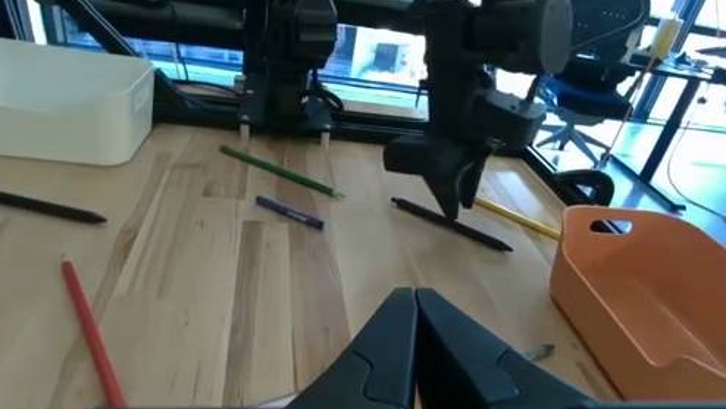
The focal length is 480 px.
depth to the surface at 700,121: 164.1 in.
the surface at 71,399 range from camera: 10.8 in.
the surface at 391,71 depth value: 137.0 in.
